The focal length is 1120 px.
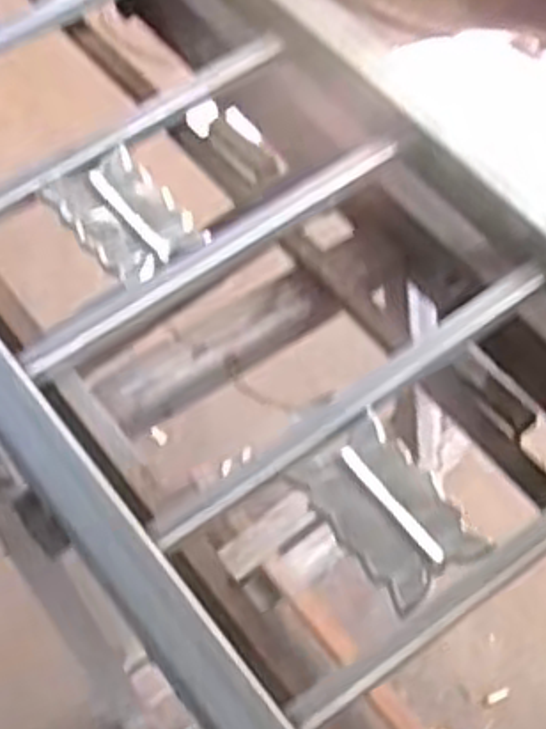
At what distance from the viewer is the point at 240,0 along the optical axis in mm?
1204

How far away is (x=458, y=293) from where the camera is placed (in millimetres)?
894

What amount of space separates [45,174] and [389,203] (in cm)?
28.8

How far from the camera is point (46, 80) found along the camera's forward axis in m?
1.232

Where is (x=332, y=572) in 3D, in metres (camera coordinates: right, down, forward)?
(0.091, 0.319, 1.696)

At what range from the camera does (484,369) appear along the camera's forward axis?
0.847 meters

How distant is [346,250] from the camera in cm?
99.3

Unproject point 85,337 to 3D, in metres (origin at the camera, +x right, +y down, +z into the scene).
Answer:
(-0.142, -0.018, 0.885)

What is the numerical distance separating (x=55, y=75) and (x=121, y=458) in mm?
529

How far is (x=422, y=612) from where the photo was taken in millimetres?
706

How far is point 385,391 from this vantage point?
803 mm

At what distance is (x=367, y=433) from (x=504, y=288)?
0.162 meters

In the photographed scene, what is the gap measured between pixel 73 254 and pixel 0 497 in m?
1.016

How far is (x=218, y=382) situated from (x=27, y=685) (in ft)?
3.071

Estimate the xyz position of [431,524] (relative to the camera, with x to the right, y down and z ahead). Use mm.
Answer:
(107, 108, 745)

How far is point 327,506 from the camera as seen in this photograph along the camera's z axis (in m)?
0.757

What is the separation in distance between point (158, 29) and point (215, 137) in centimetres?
25.4

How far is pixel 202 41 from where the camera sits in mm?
1249
